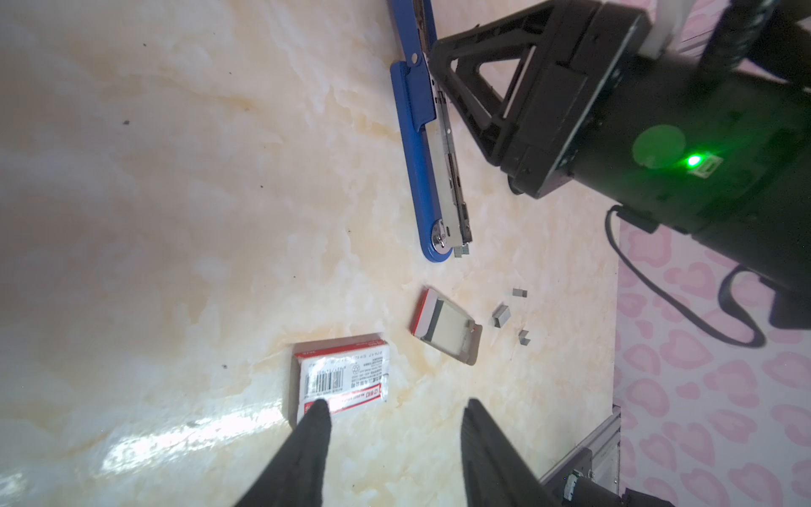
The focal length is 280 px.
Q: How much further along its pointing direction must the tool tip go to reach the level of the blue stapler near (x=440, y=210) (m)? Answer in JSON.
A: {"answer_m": 0.163}
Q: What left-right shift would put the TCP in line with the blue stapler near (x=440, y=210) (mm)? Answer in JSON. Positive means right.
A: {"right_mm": 40}
